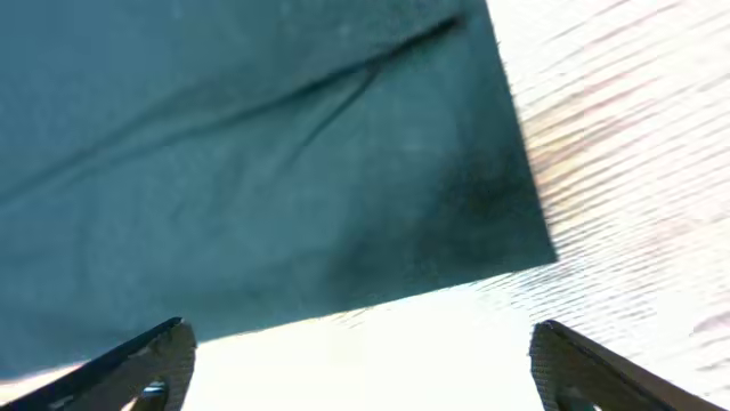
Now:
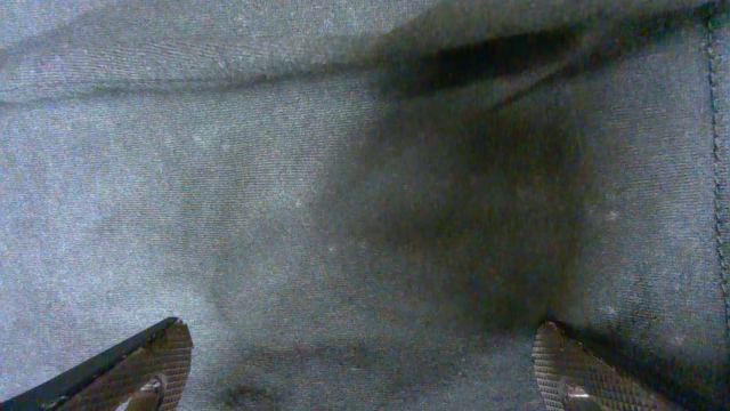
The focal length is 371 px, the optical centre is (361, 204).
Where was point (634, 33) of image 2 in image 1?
[405, 53]
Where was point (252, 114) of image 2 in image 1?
[241, 132]
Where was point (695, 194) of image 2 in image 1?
[458, 123]
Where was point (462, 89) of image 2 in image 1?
[337, 96]
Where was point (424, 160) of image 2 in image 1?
[328, 136]
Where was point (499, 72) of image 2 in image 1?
[351, 84]
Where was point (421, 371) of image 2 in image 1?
[356, 256]
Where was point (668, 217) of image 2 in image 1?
[450, 137]
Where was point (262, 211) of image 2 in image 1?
[256, 183]
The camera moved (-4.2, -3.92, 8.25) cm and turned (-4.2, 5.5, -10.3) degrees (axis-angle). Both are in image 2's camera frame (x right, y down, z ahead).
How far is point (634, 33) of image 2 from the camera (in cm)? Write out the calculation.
Match in image 1: (405, 53)
Lens distortion: small
Corrected for the turn = (405, 53) rotated by (4.2, -5.5, 10.3) degrees = (399, 30)
Shift in x = 399 − 634 = -235 px
Pixels from centre = 399 − 361 = 38 px
Depth = (focal length × move right − pixels from centre × move ahead) / shift = (371 × (-4.2) − 38 × 8.25) / (-235) = (-1558.2 − 313.5) / (-235) = -1871.7 / (-235) = 8.0 cm
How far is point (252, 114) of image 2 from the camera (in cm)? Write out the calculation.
Match in image 1: (241, 132)
Lens distortion: small
Corrected for the turn = (241, 132) rotated by (4.2, -5.5, 10.3) degrees = (216, 75)
Shift in y = 75 − 114 = -39 px
Pixels from centre = 75 − 204 = -129 px
Depth = (focal length × move down − pixels from centre × move ahead) / shift = (371 × (-3.92) − (-129) × 8.25) / (-39) = (-1454.32 − (-1064.25)) / (-39) = -390.07 / (-39) = 10.0 cm
